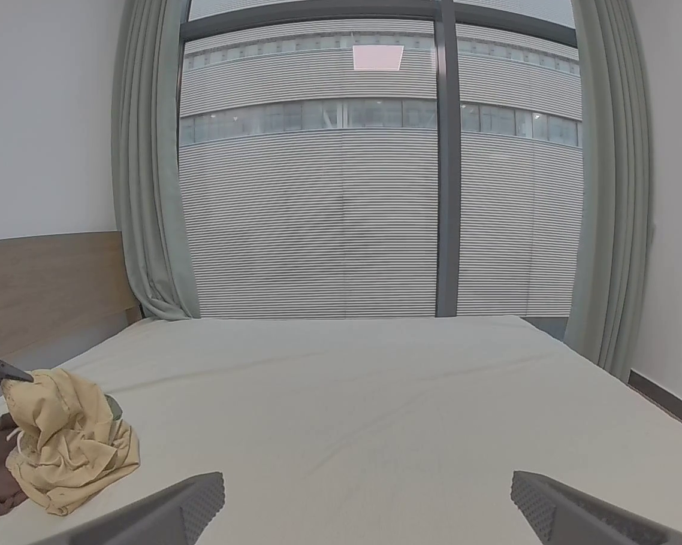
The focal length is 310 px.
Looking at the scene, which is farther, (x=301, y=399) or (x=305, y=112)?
(x=305, y=112)

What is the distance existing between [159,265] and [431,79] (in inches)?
64.71

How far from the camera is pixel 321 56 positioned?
1.471m

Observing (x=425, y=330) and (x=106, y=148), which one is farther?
(x=106, y=148)

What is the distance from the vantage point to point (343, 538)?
12.68 inches

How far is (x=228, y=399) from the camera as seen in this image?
2.341 feet

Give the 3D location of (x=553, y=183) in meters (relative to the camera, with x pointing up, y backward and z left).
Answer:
(0.485, -1.367, -1.059)

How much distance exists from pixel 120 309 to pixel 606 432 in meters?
1.868

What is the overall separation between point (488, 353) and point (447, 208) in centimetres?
74.9

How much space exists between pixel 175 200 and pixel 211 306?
1.885ft

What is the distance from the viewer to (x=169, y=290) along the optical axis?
1481mm

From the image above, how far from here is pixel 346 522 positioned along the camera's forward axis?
1.146 feet

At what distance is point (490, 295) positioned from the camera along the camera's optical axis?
1.446 m

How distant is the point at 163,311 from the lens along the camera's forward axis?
145.6 centimetres

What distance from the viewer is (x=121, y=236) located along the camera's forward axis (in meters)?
1.403

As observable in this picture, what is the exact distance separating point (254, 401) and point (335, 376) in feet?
0.780

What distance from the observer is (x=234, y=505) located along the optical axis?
0.384 m

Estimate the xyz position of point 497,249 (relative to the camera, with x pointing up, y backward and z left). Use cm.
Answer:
(13.0, -142.6, -76.3)

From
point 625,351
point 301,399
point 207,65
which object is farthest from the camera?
point 207,65

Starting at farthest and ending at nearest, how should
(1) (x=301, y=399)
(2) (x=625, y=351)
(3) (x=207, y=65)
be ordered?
(3) (x=207, y=65) → (2) (x=625, y=351) → (1) (x=301, y=399)

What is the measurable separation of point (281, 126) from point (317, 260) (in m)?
0.703

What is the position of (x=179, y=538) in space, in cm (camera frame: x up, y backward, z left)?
(-6.8, -5.9, 4.5)
